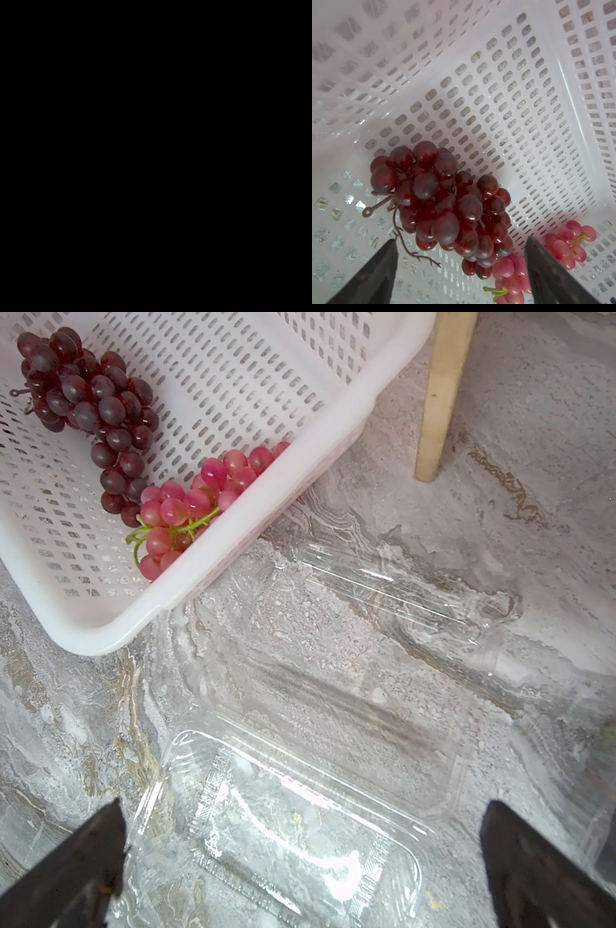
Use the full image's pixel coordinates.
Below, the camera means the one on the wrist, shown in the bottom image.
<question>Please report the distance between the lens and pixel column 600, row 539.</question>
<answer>roughly 24.2 cm</answer>
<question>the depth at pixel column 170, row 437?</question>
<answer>roughly 30.8 cm</answer>
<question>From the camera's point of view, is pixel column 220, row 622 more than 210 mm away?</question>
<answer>yes</answer>
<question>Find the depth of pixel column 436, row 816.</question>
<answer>roughly 24.7 cm</answer>
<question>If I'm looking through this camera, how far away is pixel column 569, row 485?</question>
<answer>roughly 24.8 cm</answer>
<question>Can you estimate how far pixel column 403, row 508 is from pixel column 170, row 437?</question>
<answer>roughly 20.5 cm</answer>
